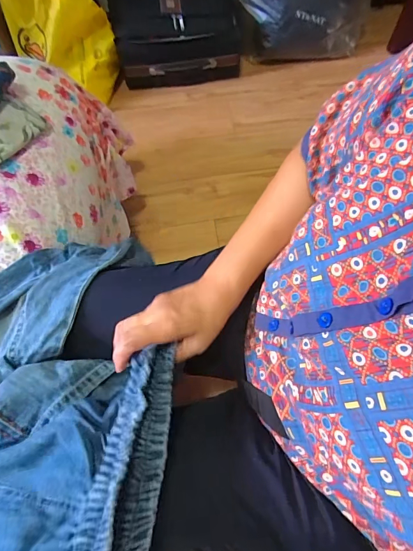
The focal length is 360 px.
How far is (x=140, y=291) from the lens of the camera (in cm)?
50.2

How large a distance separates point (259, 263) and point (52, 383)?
0.910ft

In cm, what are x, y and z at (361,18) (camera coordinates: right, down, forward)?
(59.5, -99.1, 124.2)

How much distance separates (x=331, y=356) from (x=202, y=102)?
1.253m

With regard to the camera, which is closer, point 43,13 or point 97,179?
point 97,179

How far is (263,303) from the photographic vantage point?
406 mm

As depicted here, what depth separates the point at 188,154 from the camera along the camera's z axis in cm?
120.3

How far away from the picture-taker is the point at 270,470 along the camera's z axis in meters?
0.400

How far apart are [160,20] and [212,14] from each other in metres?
0.192

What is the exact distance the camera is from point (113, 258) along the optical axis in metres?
0.574

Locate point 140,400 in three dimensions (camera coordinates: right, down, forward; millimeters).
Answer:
(-64, 123, 382)

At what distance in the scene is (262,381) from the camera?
1.357 feet

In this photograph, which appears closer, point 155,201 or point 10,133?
point 10,133

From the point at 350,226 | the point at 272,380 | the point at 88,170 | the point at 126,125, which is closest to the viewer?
the point at 350,226

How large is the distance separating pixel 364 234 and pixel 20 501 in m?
0.399

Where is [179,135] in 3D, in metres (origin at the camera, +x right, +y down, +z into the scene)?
(-0.087, -0.498, 1.224)

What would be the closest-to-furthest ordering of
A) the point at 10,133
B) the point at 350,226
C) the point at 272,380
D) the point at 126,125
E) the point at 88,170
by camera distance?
the point at 350,226, the point at 272,380, the point at 10,133, the point at 88,170, the point at 126,125

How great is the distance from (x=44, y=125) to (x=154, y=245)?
1.556ft

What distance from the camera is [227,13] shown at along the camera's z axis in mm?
1164

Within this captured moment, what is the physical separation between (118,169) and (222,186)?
354 millimetres

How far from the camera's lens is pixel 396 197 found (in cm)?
24.5

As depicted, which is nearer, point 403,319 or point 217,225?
point 403,319

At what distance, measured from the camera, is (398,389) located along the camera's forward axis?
23.4cm
